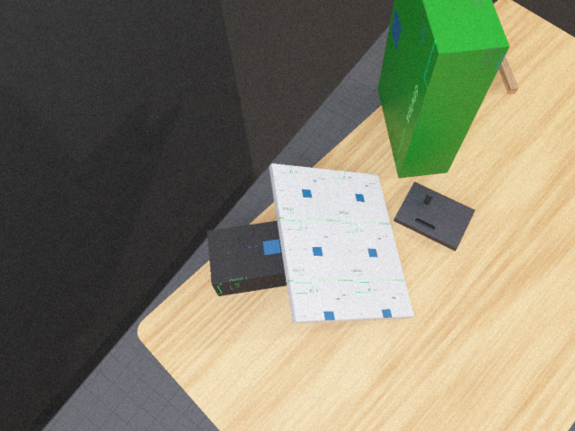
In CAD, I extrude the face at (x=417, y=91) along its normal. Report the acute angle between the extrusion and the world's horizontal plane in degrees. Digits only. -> 0
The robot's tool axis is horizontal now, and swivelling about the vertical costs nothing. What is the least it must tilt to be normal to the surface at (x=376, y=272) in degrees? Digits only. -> 64
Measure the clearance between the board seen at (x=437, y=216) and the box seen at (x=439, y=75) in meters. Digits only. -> 0.010
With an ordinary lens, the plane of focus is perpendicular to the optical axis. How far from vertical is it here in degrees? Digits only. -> 65
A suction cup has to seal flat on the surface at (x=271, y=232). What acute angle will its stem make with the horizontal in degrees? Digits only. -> 90
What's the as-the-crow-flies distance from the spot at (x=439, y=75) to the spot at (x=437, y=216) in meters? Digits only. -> 0.169
